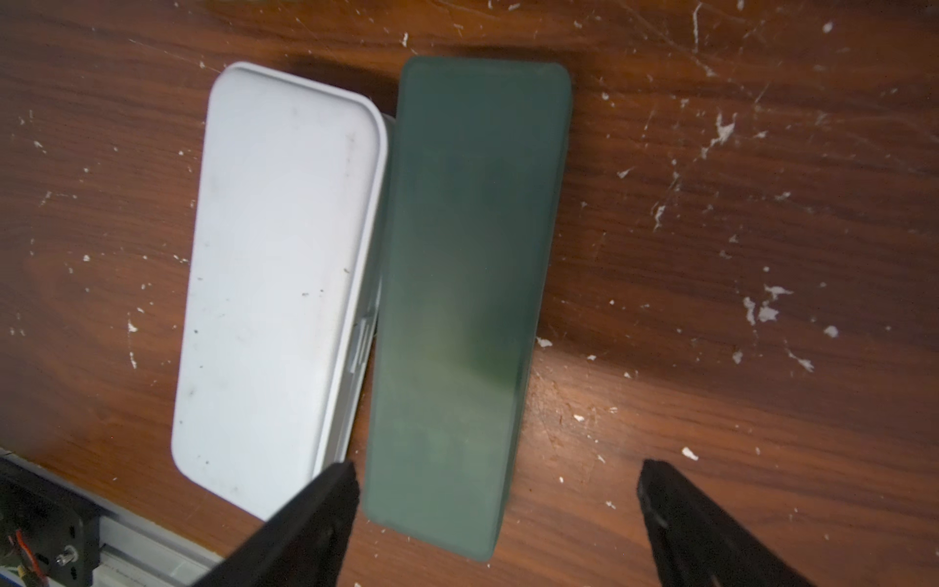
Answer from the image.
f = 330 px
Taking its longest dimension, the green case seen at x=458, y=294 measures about 19.7 centimetres.
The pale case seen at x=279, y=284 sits 15.3 centimetres from the camera.
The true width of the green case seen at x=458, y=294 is 7.0 centimetres.
